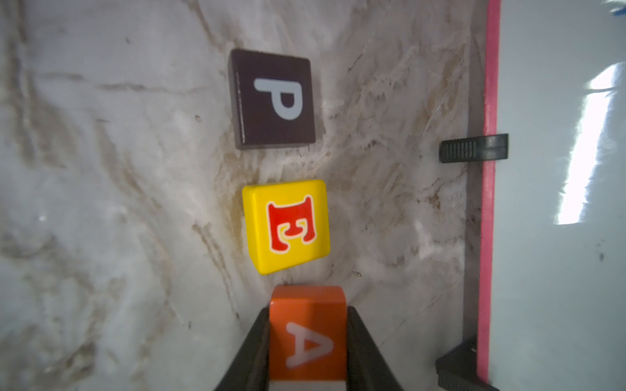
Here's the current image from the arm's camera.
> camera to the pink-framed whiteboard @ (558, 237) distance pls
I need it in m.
0.116 m
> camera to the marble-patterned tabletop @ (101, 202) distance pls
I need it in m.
0.073 m
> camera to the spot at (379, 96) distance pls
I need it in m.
0.120 m
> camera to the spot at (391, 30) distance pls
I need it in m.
0.121 m
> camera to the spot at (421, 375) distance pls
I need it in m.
0.146 m
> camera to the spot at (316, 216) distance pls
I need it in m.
0.085 m
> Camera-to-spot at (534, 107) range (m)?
0.118 m
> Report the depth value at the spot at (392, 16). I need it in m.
0.121 m
